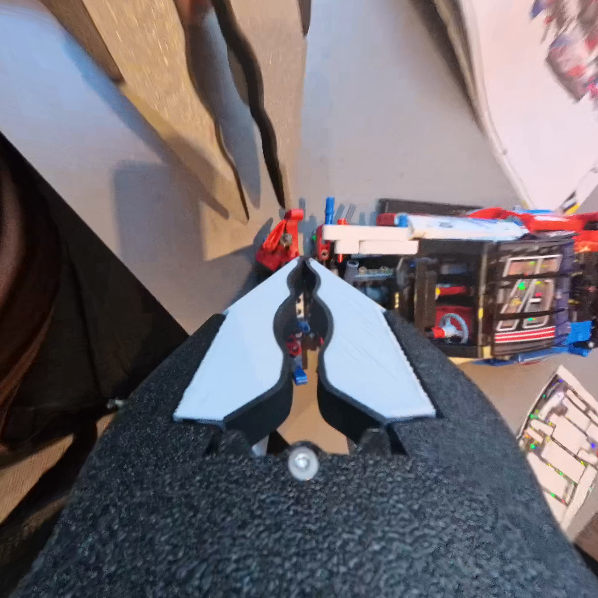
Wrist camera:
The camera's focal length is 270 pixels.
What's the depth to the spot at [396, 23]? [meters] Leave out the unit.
0.189
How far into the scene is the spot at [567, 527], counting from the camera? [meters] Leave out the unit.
0.321
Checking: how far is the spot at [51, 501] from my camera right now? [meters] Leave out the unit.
0.182
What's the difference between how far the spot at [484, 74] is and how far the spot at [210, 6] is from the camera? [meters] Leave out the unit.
0.069
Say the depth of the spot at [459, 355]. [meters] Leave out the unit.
0.171
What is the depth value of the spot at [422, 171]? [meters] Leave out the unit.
0.214
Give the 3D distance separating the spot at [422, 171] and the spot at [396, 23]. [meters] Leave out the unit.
0.104
